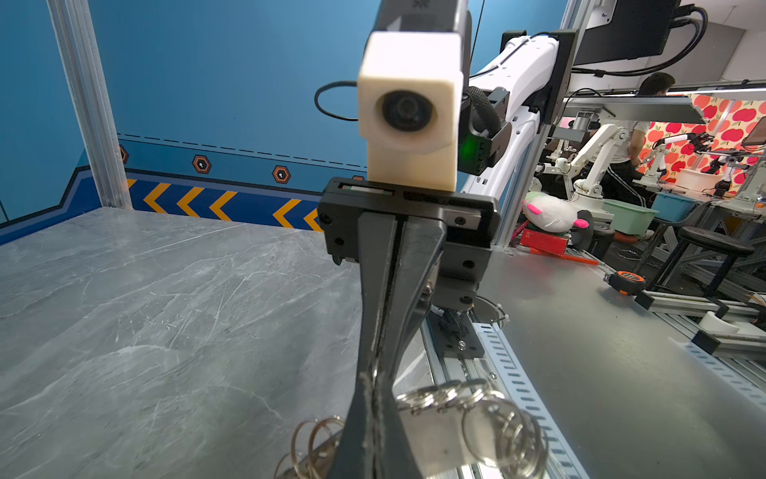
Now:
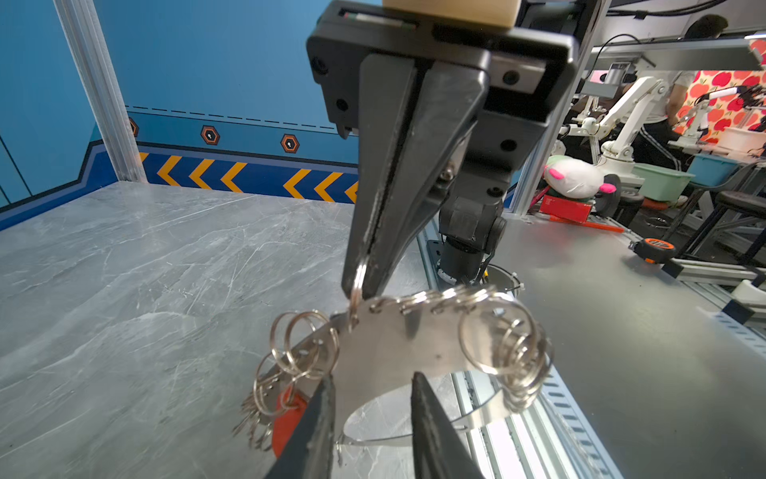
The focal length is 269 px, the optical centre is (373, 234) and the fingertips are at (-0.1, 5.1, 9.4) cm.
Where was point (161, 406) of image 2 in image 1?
[138, 449]
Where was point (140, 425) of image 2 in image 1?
[113, 471]
